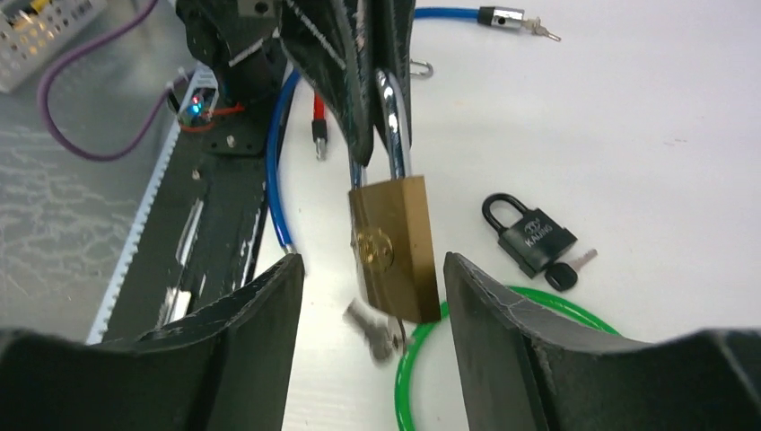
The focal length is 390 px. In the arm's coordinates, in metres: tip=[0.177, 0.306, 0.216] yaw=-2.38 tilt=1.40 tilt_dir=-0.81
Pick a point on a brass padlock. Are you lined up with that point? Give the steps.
Brass padlock: at (392, 241)
Where the gripper would land if lowered straight down: (374, 260)
Offset right in the image ~ 0.007 m
Offset up in the image ~ 0.002 m
Image right, in the arm's axes = (cos(yaw), sin(yaw)) = (cos(-2.38), sin(-2.38)) = (-0.724, -0.690)
Image up, in the arm's axes = (-sin(yaw), cos(yaw)) = (0.690, -0.724)
Move = offset right * image right + offset up * image up = 0.007 * (-0.724, -0.690) + 0.002 * (0.690, -0.724) = (-0.004, -0.006) m
Goal = tip + move = (0.177, 0.306) + (-0.004, -0.006) = (0.173, 0.300) m
Distance to move = sqrt((-0.004)**2 + (-0.006)**2) = 0.007 m
Lined up (within 0.02 m)? 0.007 < 0.02, so yes
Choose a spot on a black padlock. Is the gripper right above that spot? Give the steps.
Black padlock: at (535, 240)
Where the gripper would land if lowered straight down: (374, 260)
Offset right in the image ~ 0.149 m
Offset up in the image ~ 0.097 m
Image right, in the arm's axes = (cos(yaw), sin(yaw)) = (cos(-2.38), sin(-2.38)) = (-0.724, -0.690)
Image up, in the arm's axes = (-sin(yaw), cos(yaw)) = (0.690, -0.724)
Move = offset right * image right + offset up * image up = 0.149 * (-0.724, -0.690) + 0.097 * (0.690, -0.724) = (-0.041, -0.173) m
Goal = tip + move = (0.177, 0.306) + (-0.041, -0.173) = (0.136, 0.133) m
Distance to move = sqrt((-0.041)**2 + (-0.173)**2) = 0.178 m
Lined up (within 0.02 m)? 0.178 >= 0.02, so no
